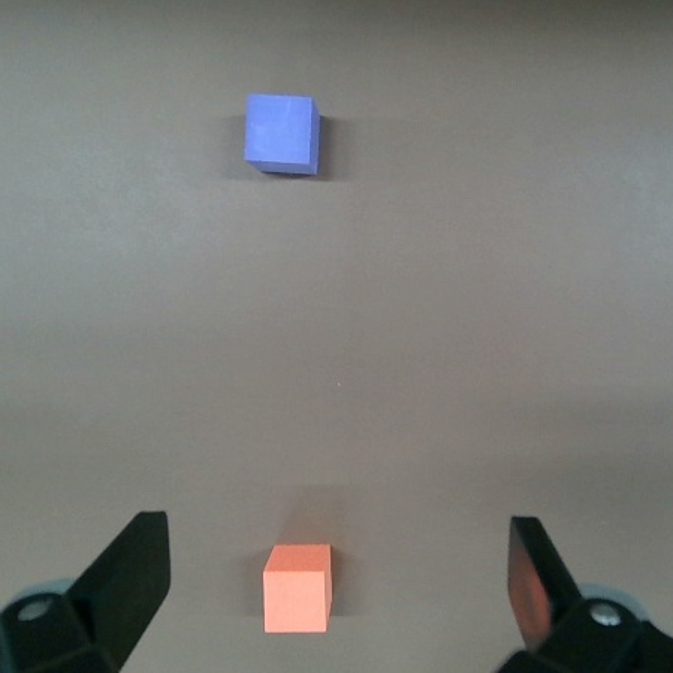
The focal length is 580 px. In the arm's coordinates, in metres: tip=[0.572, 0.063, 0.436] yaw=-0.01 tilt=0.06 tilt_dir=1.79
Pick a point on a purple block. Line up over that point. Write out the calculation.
Purple block: at (281, 133)
Where the gripper would land: (374, 350)
Error right in the image ≈ -0.080 m
Error up in the image ≈ 0.207 m
Image right, in the arm's axes = (cos(yaw), sin(yaw)) = (cos(-0.01), sin(-0.01)) = (1.000, -0.010)
Image up, in the arm's axes = (-sin(yaw), cos(yaw)) = (0.010, 1.000)
Move = error right × image right + error up × image up = -0.080 × (1.000, -0.010) + 0.207 × (0.010, 1.000) = (-0.078, 0.208) m
Goal = tip + move = (0.572, 0.063) + (-0.078, 0.208) = (0.494, 0.271) m
Distance to move = √((-0.078)² + 0.208²) = 0.222 m
Lined up to begin with (within 0.02 m)? 0.222 ≥ 0.02, so no
